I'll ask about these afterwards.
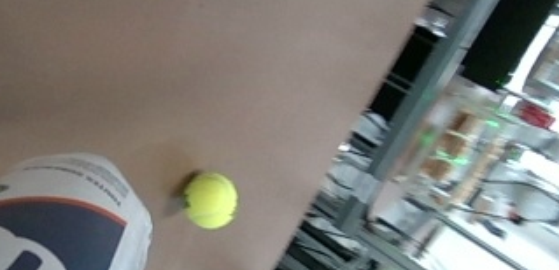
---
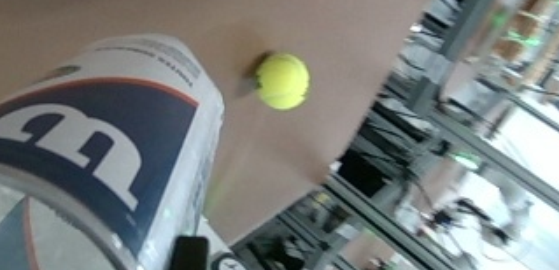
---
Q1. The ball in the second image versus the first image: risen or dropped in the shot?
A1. risen

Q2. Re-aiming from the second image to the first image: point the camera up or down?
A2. up

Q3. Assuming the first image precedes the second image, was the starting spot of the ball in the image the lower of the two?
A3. yes

